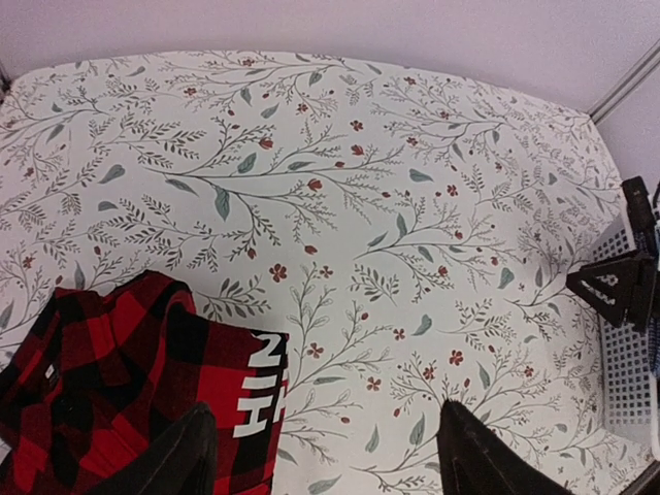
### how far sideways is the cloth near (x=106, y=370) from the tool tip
16.4cm left or so.

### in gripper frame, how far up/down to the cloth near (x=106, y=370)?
Move the gripper 9.1cm down.

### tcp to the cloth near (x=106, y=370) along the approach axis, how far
It's 9.0cm.

